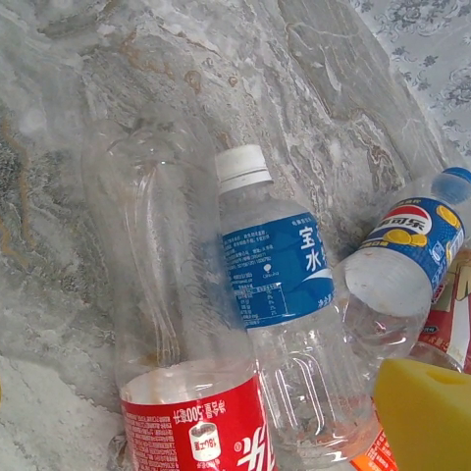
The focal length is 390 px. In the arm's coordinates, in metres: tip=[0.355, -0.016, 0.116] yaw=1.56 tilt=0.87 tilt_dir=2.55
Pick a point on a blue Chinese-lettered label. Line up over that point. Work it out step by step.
Blue Chinese-lettered label: pixel (281, 279)
Going straight down, the gripper lands at: (64, 358)
Error right in the picture ≈ 0.081 m
Error up in the picture ≈ 0.036 m
Picture right, in the arm's axes = (cos(yaw), sin(yaw)) = (cos(1.56), sin(1.56)) = (0.011, 1.000)
Picture up, in the arm's axes = (-sin(yaw), cos(yaw)) = (-1.000, 0.011)
Move = error right × picture right + error up × picture up = 0.081 × (0.011, 1.000) + 0.036 × (-1.000, 0.011) = (-0.035, 0.081) m
Target = tip + move = (0.355, -0.016) + (-0.035, 0.081) = (0.320, 0.065) m
Distance to move = √((-0.035)² + 0.081²) = 0.088 m
Lined up before moving (within 0.02 m)? 0.088 ≥ 0.02, so no
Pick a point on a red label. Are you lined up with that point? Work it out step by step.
Red label: pixel (218, 432)
Going straight down, the gripper lands at: (64, 358)
Error right in the picture ≈ 0.041 m
Error up in the picture ≈ -0.025 m
Picture right, in the arm's axes = (cos(yaw), sin(yaw)) = (cos(1.56), sin(1.56)) = (0.011, 1.000)
Picture up, in the arm's axes = (-sin(yaw), cos(yaw)) = (-1.000, 0.011)
Move = error right × picture right + error up × picture up = 0.041 × (0.011, 1.000) + (-0.025) × (-1.000, 0.011) = (0.025, 0.041) m
Target = tip + move = (0.355, -0.016) + (0.025, 0.041) = (0.380, 0.025) m
Distance to move = √(0.025² + 0.041²) = 0.048 m
Lined up (within 0.02 m)? 0.048 ≥ 0.02, so no
